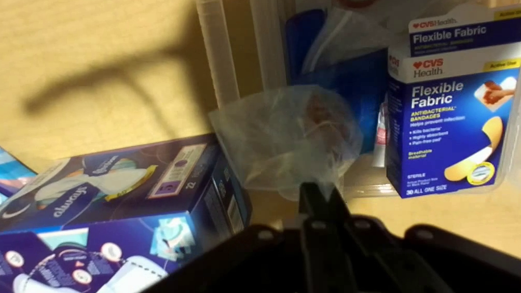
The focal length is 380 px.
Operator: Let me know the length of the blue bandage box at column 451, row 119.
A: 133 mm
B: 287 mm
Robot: A: 133 mm
